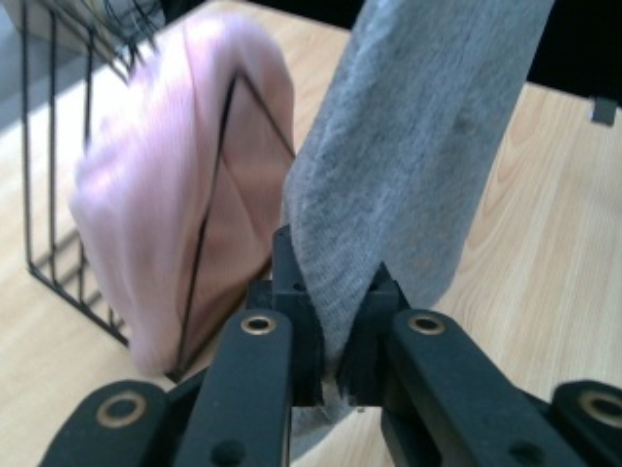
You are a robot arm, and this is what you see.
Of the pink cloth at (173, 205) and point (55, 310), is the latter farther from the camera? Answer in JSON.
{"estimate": true}
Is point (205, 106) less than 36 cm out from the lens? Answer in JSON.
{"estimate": true}
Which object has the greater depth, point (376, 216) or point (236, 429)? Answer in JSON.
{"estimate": "point (376, 216)"}
